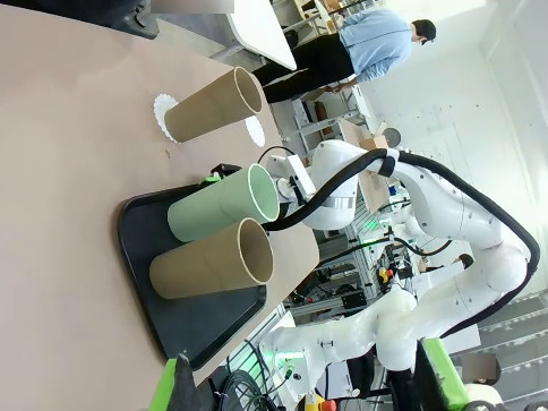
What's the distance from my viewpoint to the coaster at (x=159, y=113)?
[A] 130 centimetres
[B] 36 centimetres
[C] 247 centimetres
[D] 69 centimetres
D
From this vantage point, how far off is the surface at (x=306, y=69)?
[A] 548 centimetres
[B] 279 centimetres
B
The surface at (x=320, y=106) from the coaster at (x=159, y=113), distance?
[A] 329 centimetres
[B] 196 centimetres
A
